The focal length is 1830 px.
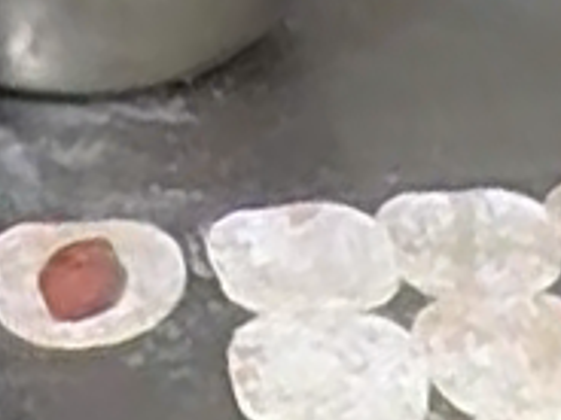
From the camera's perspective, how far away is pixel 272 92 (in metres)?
0.900

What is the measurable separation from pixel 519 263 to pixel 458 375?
73 millimetres

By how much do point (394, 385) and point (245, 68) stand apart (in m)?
0.234

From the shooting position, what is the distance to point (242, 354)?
74.5 centimetres

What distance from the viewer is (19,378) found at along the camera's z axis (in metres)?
0.734

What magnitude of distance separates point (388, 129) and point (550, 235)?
0.111 metres

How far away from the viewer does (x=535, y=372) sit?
2.449 feet

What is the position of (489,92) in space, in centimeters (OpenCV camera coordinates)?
(10.3, -5.8, 90.5)

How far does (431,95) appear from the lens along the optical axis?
0.903 metres

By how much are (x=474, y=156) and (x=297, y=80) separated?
0.101 m

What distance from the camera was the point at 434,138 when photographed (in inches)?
34.35

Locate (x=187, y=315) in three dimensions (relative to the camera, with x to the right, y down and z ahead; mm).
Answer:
(-38, 43, 761)

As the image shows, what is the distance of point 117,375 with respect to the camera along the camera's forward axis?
2.429ft

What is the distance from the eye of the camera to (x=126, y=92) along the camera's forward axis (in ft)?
2.934

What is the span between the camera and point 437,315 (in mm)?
769

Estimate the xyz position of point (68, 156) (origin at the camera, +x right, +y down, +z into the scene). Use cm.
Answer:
(-9.7, -2.5, 86.1)

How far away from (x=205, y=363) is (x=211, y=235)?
2.80 inches
